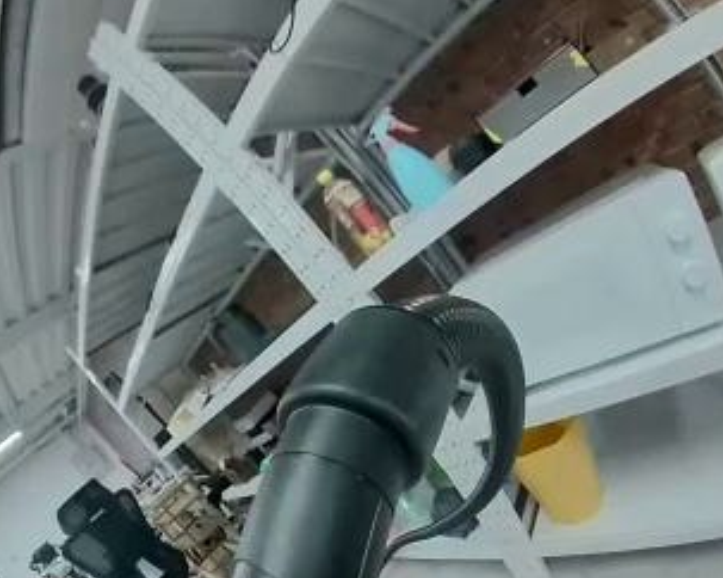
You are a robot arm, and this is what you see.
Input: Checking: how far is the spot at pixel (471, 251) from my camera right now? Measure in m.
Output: 1.298
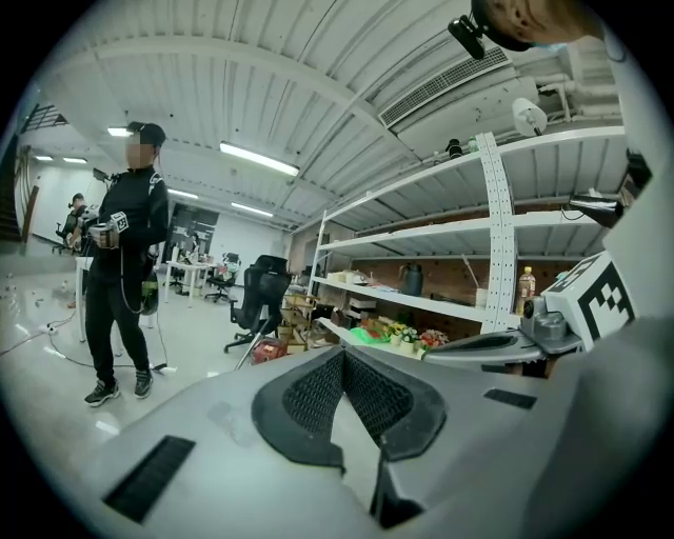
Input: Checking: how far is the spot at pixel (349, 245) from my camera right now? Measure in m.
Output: 1.569
